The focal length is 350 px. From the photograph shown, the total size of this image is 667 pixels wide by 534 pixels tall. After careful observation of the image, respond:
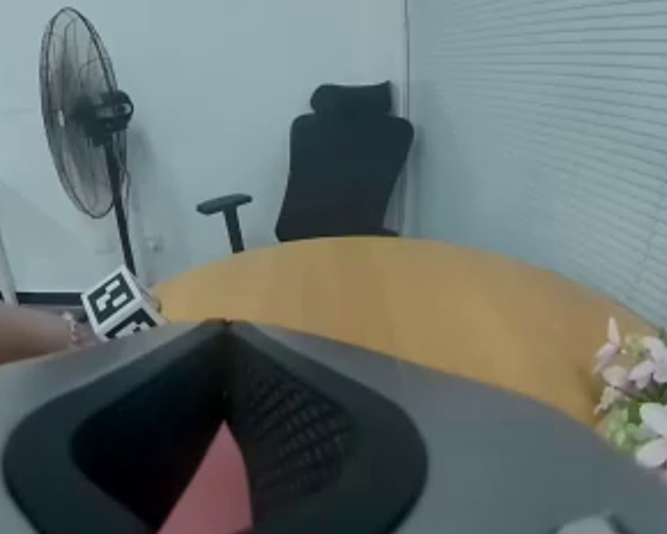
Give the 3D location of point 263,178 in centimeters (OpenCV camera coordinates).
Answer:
(-31.0, -39.4, 152.6)

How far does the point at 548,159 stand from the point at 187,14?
4.450 ft

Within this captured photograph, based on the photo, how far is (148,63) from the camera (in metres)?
1.116

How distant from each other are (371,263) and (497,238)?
1.415 feet

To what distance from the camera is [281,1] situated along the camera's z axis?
113.7 centimetres

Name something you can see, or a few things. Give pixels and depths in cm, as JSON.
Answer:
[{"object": "standing fan", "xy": [88, 116], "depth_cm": 92.6}]

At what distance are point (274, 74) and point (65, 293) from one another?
1.603m

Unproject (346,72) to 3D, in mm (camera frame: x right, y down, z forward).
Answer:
(92, -824, 1371)

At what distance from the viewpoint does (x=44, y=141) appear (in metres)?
1.143

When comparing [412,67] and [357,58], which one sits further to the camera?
[357,58]

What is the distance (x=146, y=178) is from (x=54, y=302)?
0.957 metres

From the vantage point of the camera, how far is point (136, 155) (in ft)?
4.293

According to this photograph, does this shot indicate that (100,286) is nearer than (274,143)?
Yes

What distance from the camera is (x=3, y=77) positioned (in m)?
0.923

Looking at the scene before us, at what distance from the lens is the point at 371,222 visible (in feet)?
4.238

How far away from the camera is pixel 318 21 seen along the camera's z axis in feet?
4.016

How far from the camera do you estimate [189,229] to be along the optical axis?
156.7 centimetres

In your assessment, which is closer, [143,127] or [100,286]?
[100,286]
